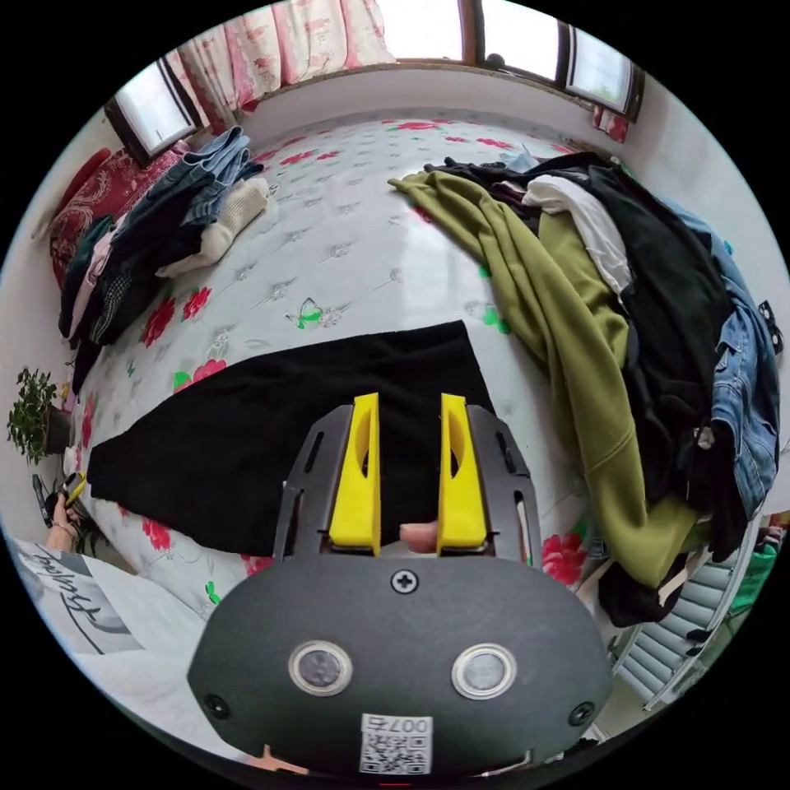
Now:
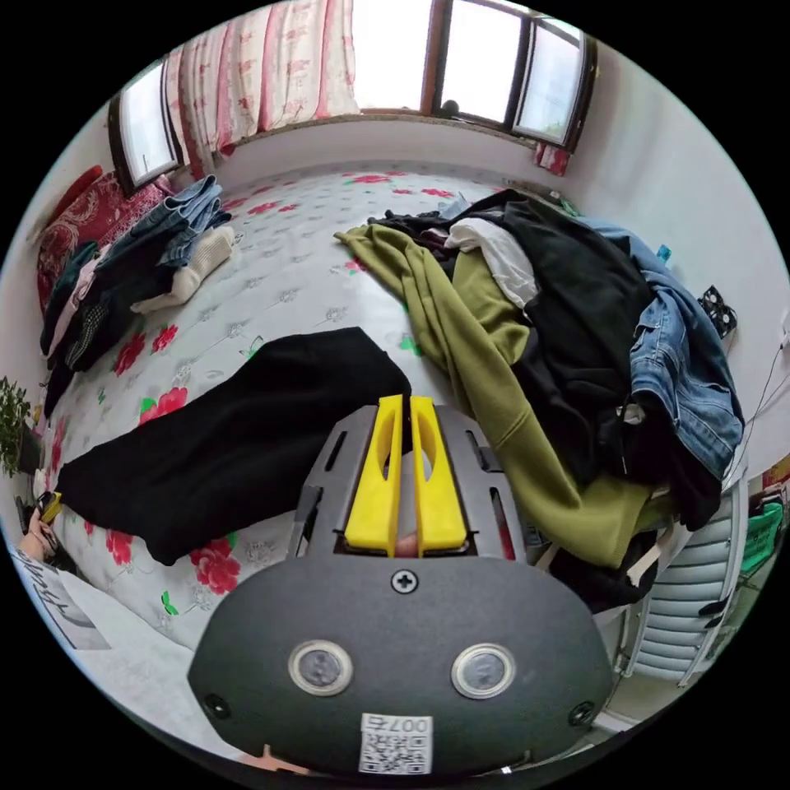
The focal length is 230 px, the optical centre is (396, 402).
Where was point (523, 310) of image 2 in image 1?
[619, 297]
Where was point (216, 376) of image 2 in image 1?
[258, 346]
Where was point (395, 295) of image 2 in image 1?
[471, 256]
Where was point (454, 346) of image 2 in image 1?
[558, 333]
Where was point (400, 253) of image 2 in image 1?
[474, 206]
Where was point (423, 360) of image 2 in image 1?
[510, 340]
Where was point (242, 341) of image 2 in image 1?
[288, 303]
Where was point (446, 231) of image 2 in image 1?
[522, 186]
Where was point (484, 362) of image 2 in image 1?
[594, 360]
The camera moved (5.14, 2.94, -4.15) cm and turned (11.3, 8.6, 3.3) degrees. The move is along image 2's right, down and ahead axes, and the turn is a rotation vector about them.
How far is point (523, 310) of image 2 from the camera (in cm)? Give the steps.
In image 1: (619, 297)
Lens distortion: too large to triangulate
Depth by eye ≈ 28.4 cm
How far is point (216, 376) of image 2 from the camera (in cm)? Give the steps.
In image 1: (258, 346)
Lens distortion: too large to triangulate
Depth by eye ≈ 28.3 cm
